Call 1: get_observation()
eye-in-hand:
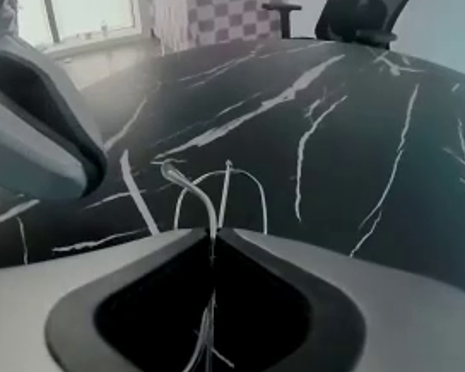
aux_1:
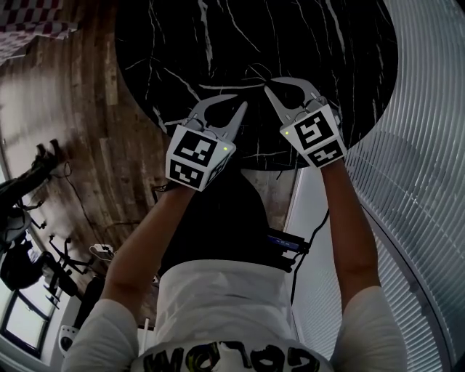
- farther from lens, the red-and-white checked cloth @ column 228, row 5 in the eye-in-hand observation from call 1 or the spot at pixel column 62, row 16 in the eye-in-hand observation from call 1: spot at pixel column 62, row 16 in the eye-in-hand observation from call 1
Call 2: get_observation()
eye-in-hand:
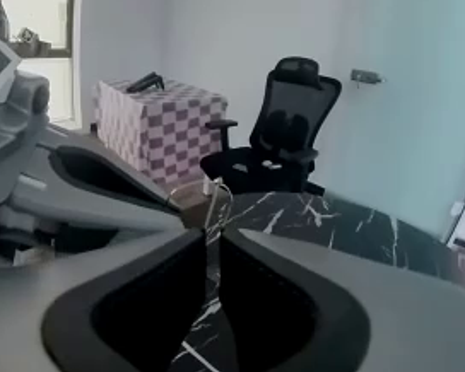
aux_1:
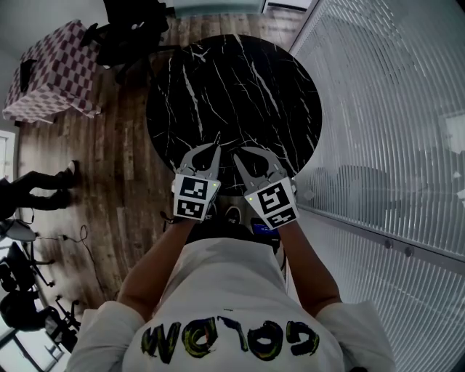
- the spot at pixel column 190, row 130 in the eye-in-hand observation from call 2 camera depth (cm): 159.1
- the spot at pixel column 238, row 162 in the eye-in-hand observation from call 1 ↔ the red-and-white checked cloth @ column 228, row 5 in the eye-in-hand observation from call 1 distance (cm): 125.1
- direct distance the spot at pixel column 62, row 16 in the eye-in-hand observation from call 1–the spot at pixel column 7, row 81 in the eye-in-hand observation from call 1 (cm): 313.7
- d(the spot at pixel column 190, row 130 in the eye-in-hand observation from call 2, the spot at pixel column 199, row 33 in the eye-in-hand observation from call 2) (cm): 138.1
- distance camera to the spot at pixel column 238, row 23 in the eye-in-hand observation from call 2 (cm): 194.9
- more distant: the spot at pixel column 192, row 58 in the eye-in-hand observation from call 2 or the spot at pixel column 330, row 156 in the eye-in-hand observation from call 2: spot at pixel column 192, row 58 in the eye-in-hand observation from call 2
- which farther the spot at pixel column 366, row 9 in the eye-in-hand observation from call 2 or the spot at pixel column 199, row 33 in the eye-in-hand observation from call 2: spot at pixel column 199, row 33 in the eye-in-hand observation from call 2
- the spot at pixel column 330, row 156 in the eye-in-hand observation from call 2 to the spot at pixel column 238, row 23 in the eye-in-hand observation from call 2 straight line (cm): 138.5
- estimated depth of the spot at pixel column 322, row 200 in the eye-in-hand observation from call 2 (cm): 76.5
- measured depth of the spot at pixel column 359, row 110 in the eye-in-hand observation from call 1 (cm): 29.1
